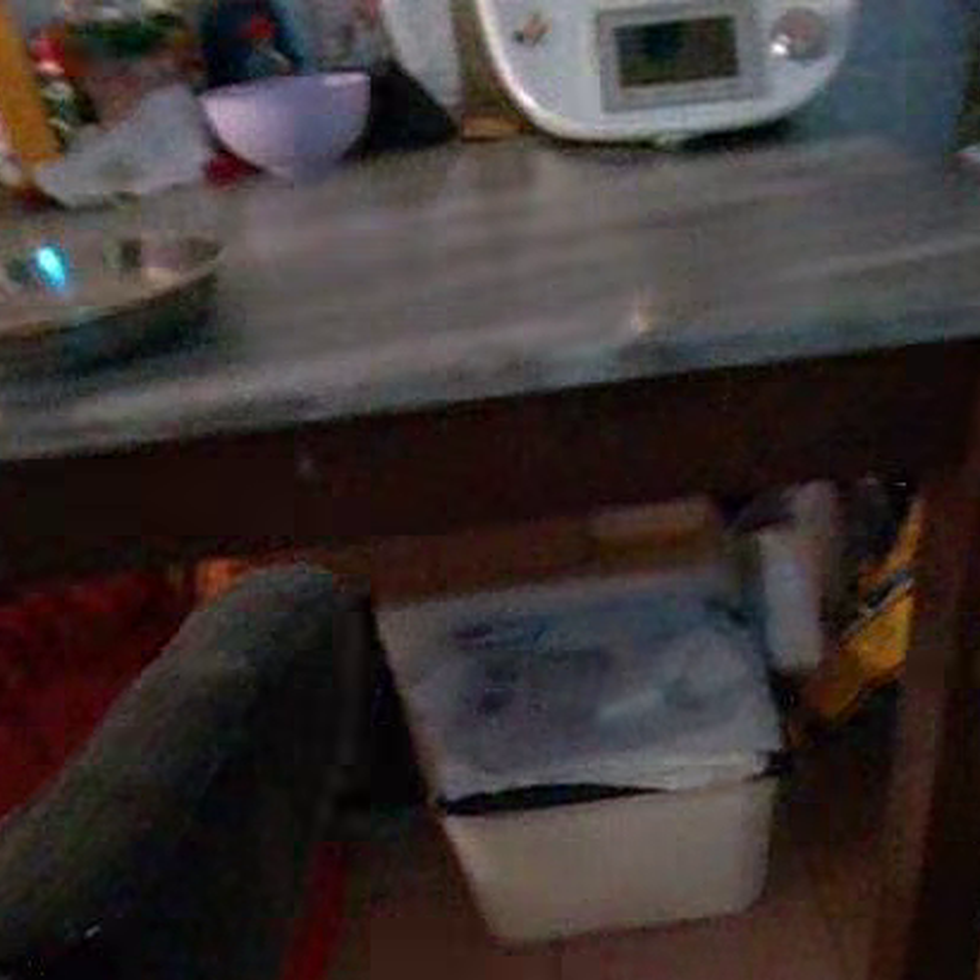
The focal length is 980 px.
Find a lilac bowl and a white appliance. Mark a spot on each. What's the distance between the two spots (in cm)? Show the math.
Lilac bowl: at (290, 125), depth ≈ 78.5 cm
White appliance: at (596, 70), depth ≈ 72.4 cm
Difference in the image plane ≈ 24.9 cm
Depth difference = 78.5 - 72.4 = 6.1 cm
Straight-line distance = √(difference in the image plane² + depth difference²) = √(24.9² + 6.1²) = 25.6 cm
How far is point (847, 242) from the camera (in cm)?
49.0
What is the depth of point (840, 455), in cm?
47.7
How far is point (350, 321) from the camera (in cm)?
46.2
